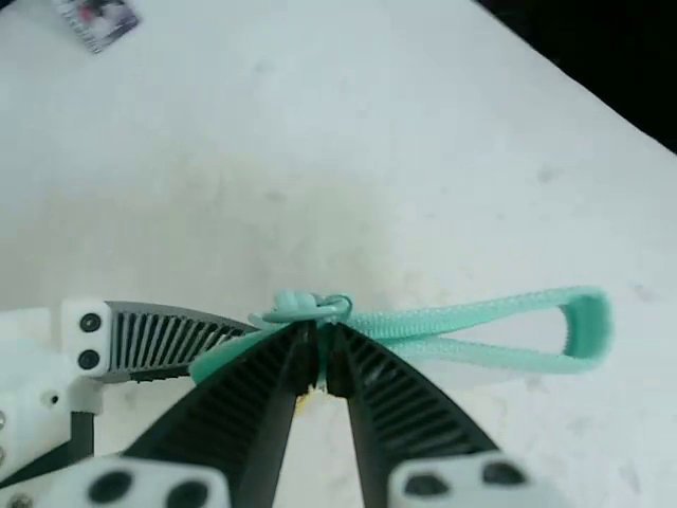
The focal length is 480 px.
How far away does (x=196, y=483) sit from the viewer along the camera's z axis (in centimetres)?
7.3

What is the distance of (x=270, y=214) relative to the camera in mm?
352

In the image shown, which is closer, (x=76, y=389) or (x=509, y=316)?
(x=76, y=389)

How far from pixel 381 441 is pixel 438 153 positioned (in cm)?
32.0

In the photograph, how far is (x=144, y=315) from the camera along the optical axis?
0.154 metres

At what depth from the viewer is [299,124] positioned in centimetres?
37.8

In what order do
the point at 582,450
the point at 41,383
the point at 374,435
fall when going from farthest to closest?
the point at 582,450
the point at 41,383
the point at 374,435

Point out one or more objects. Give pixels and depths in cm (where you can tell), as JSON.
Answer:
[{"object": "small colourful packet", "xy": [97, 22], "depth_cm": 38.8}, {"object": "pouch", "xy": [465, 324]}]

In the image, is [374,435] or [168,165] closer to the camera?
[374,435]

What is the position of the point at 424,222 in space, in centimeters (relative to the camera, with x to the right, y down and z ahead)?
(5.8, -2.3, 35.8)

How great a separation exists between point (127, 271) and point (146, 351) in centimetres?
20.3

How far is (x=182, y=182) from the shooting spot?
356mm

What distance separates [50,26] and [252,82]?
6.84 inches

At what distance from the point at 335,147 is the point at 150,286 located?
170mm

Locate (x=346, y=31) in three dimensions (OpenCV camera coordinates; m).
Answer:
(-0.002, -0.191, 0.410)

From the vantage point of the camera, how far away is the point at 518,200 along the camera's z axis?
14.51 inches

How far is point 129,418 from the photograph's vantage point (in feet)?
0.995

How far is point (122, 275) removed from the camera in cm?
33.1
